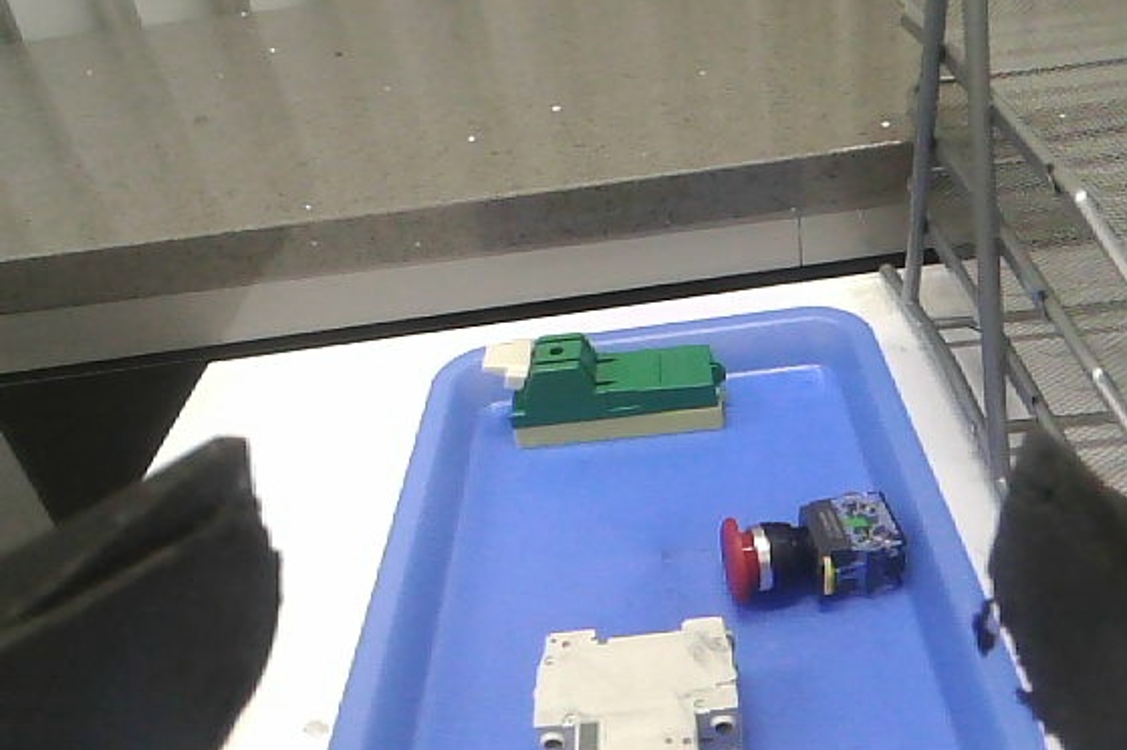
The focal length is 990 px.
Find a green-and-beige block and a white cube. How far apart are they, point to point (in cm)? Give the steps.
Green-and-beige block: at (615, 394), depth ~ 54.2 cm
White cube: at (636, 710), depth ~ 36.2 cm
Gap across the image ~ 9.7 cm
Depth gap = 54.2 - 36.2 = 18.0 cm
Straight-line distance = sqrt(gap across the image**2 + depth gap**2) = sqrt(9.7**2 + 18.0**2) = 20.4 cm
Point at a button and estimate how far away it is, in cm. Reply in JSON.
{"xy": [817, 549], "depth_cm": 42.7}
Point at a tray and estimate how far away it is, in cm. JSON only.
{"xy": [466, 521], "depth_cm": 51.3}
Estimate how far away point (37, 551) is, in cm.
7.1
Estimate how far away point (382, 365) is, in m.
0.655
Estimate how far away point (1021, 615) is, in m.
0.096
